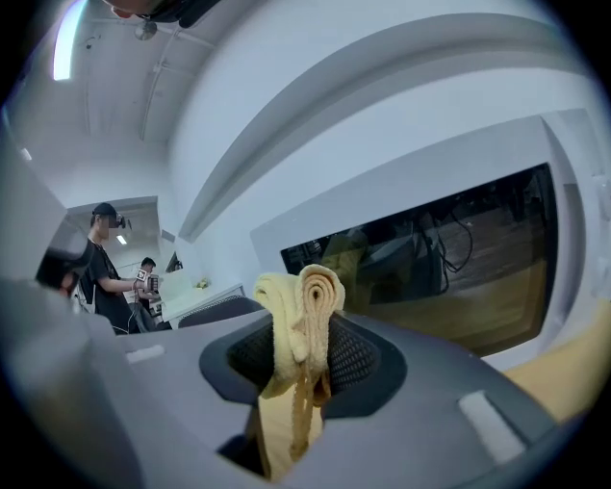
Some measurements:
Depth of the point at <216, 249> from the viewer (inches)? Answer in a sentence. The distance from the camera to the point at <216, 249> is 49.8 inches.
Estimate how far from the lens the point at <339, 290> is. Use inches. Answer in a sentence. Looking through the camera, the point at <339, 290> is about 3.3 inches away.
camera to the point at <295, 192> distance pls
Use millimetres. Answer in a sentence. The depth of the point at <295, 192> is 640 millimetres.
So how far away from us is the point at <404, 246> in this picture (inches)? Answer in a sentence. The distance between the lens and the point at <404, 246> is 3.8 inches.
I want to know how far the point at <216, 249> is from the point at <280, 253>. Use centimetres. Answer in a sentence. The distance separating the point at <216, 249> and the point at <280, 253> is roughly 137.9 centimetres.
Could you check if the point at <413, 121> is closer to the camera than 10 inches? No
